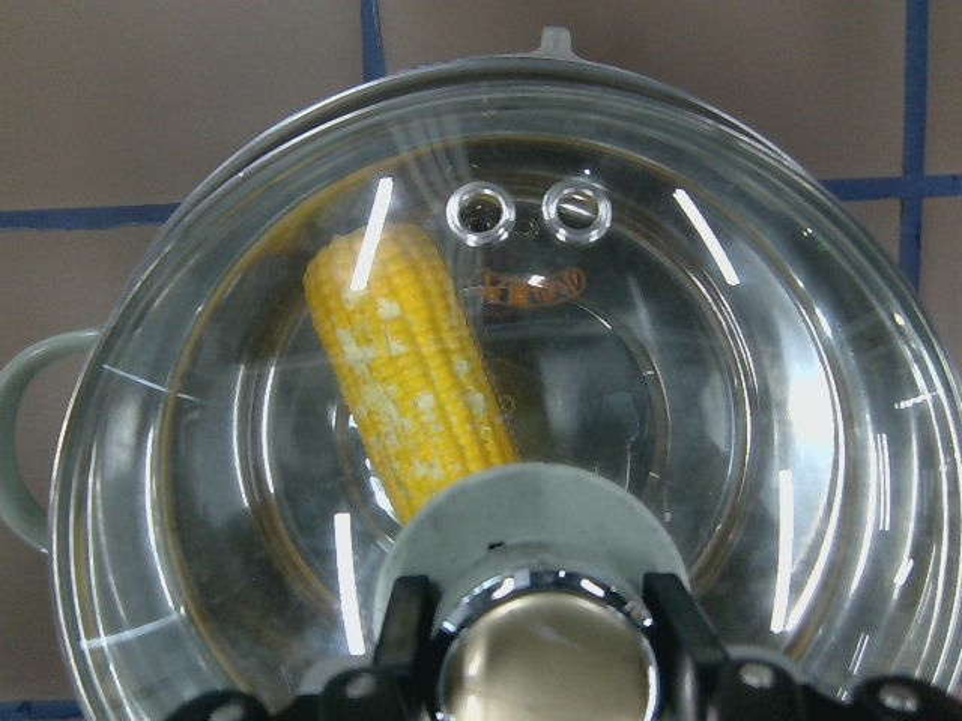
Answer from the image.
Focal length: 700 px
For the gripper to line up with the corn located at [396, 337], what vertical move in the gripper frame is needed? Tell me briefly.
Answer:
About 0.058 meters up.
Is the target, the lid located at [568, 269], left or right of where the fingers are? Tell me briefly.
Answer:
Going by the photo, right.
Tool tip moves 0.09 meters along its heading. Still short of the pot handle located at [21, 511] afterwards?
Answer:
no
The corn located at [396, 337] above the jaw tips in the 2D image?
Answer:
Yes.
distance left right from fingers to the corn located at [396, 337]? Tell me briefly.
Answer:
For the corn located at [396, 337]: 0.040 meters left.
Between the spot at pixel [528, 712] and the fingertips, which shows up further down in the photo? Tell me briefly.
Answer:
In the photo, the spot at pixel [528, 712] appears further down.
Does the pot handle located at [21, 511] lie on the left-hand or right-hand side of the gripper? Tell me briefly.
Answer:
Hmm, left.
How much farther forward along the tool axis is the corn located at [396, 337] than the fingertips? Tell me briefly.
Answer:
Roughly 0.069 meters.
